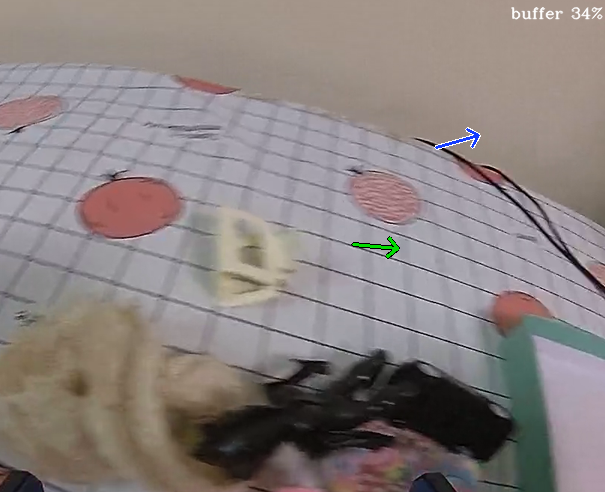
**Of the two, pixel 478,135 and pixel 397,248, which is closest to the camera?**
pixel 397,248

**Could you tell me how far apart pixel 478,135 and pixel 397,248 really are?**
0.244 meters

